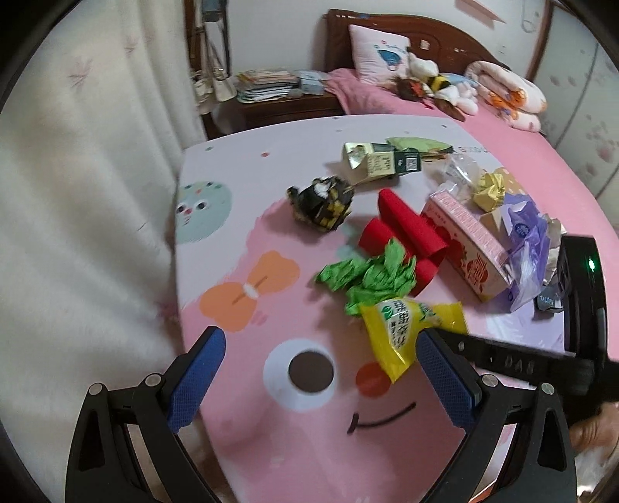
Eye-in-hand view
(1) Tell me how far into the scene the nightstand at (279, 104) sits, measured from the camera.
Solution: Looks like 87.0 centimetres.
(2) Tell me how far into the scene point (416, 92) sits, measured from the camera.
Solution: Looks like 81.6 centimetres.
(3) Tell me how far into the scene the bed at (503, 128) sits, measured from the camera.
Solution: Looks like 91.4 centimetres.
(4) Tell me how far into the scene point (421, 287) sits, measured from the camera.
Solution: Looks like 22.4 centimetres.
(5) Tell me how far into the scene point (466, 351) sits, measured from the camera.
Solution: Looks like 13.9 centimetres.
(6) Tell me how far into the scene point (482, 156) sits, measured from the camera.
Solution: Looks like 39.7 centimetres.
